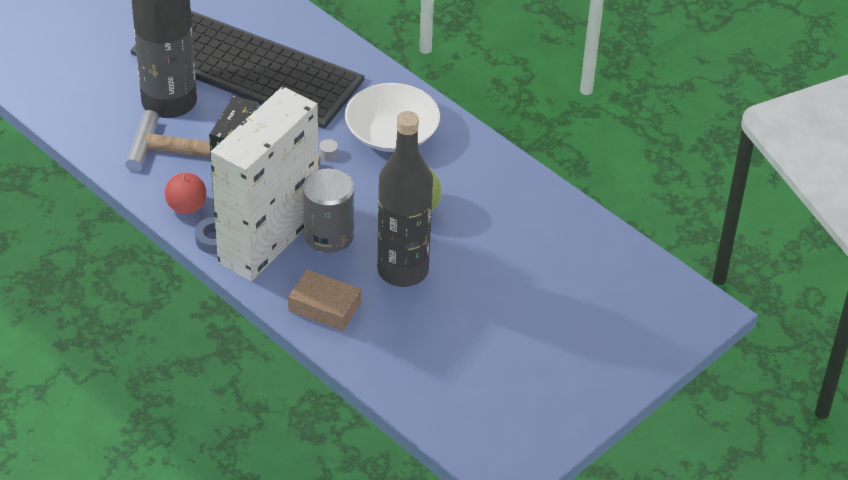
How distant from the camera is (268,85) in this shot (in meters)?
3.238

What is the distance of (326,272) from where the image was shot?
299.2 cm

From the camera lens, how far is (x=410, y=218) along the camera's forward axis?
9.426 ft

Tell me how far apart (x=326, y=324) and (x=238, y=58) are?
568 millimetres

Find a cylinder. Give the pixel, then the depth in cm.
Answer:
[328,150], 313.7 cm

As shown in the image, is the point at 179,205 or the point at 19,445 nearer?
the point at 179,205

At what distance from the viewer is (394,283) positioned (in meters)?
2.975

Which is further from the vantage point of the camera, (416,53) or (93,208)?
(416,53)

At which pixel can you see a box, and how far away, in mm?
(324, 300), 2913 mm

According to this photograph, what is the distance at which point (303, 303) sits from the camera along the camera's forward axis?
291.0 cm

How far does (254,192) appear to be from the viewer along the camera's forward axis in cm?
285.9

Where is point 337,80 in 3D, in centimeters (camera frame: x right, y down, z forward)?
(-13.7, -25.3, 325.1)

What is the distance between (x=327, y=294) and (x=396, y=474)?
978mm

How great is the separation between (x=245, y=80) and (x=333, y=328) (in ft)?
1.716

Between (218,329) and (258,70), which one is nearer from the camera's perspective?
(258,70)

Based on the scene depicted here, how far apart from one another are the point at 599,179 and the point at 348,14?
757mm

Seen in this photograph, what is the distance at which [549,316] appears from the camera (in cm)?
294.6

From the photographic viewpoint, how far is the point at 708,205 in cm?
433.1

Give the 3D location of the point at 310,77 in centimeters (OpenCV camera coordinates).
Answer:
(-18.0, -25.8, 325.4)
